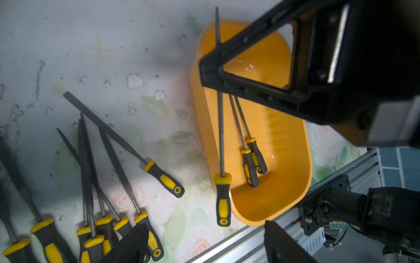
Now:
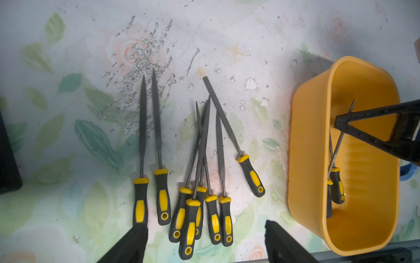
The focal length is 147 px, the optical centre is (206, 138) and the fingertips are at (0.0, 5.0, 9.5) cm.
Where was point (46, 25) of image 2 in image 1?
out of view
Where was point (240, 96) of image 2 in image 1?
[125, 99]
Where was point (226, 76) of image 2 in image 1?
[96, 82]
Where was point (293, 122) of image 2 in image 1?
[196, 106]
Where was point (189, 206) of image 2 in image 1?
[87, 248]
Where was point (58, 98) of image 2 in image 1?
out of view
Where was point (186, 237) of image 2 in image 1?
out of view
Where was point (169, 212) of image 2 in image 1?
[75, 260]
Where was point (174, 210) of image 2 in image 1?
[79, 255]
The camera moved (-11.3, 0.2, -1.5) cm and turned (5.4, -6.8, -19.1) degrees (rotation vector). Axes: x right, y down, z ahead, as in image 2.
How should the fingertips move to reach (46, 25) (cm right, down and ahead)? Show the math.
Same point in image 1: out of view, so can't triangulate
Estimated depth ≈ 14.9 cm
Right of the camera ≈ -16.1 cm
Down from the camera ≈ -10.7 cm
From the fingertips = (right, down, depth) − fingertips = (-16.1, -10.7, 14.9) − (0.0, 5.0, 9.5) = (-16.1, -15.7, 5.4) cm
Would closing now pinch that exact spot? no
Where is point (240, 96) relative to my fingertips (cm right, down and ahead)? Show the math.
Same point in image 1: (125, 99)
Lens distortion: small
Corrected for the turn = (125, 99) rotated by (-5.4, 6.8, 19.1) degrees = (161, 95)
Parallax in x = 161 − 240 = -79 px
Pixels from centre = 161 − 206 = -45 px
Depth = (focal length × move right − pixels from centre × move ahead) ÷ parallax = (147 × (-11.3) − (-45) × (-1.5)) ÷ (-79) = (-1661.1 − 67.5) ÷ (-79) = -1728.6 ÷ (-79) = 21.9 cm
Right of the camera ≈ 5.1 cm
Down from the camera ≈ -5.8 cm
From the fingertips = (right, down, depth) − fingertips = (5.1, -5.8, 21.9) − (0.0, 5.0, 9.5) = (5.1, -10.8, 12.4) cm
Would closing now pinch that exact spot? no
